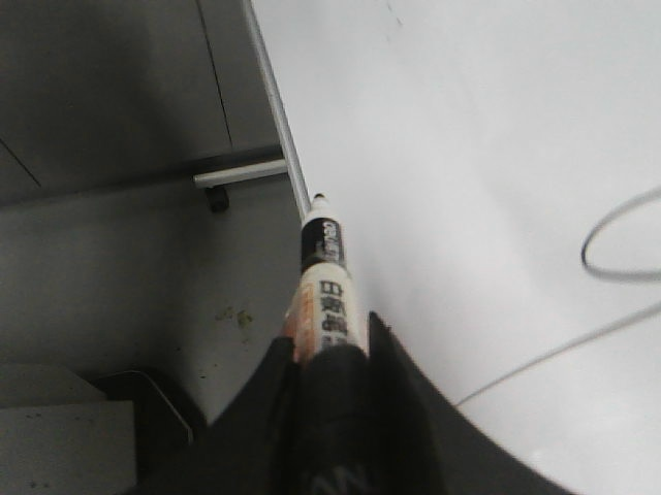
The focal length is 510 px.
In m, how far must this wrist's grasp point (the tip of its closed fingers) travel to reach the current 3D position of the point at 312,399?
0.033

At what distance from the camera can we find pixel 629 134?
0.242 metres

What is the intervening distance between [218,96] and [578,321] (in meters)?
0.831

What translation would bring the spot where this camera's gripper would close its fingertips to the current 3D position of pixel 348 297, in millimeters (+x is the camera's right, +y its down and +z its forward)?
(2, -16, 12)

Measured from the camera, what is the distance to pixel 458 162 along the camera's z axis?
0.319 metres

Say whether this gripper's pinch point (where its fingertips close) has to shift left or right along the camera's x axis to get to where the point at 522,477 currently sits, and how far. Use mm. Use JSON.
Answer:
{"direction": "right", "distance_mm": 21}

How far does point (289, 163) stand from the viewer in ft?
1.559

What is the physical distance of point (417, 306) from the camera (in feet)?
1.120

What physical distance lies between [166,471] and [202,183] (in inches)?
45.48

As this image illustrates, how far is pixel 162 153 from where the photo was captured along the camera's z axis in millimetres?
1092

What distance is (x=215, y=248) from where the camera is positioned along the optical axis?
1151 millimetres

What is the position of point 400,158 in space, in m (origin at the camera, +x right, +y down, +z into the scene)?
(0.052, -0.055, 0.360)

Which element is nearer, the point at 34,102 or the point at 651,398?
the point at 651,398

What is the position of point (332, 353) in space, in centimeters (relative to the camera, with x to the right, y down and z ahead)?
(0.1, 2.3, 10.1)

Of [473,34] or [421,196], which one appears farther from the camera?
[421,196]

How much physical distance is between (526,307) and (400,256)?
0.099 meters

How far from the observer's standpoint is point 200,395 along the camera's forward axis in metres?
1.004

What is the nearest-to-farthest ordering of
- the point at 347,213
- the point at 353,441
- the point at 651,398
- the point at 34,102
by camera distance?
the point at 353,441 < the point at 651,398 < the point at 347,213 < the point at 34,102

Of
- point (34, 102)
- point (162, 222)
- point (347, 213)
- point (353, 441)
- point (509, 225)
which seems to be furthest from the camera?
point (162, 222)

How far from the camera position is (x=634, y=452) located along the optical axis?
0.233 m

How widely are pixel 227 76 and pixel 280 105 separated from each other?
46.8cm

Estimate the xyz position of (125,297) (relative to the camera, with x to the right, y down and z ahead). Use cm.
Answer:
(-43.3, 13.3, 109.8)

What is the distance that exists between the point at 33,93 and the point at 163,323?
1.630ft

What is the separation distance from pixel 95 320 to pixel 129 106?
1.491 ft

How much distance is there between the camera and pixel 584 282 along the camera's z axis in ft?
0.838

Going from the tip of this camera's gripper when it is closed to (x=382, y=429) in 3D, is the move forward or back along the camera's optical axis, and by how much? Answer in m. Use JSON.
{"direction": "back", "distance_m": 0.038}

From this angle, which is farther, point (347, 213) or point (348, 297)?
point (347, 213)
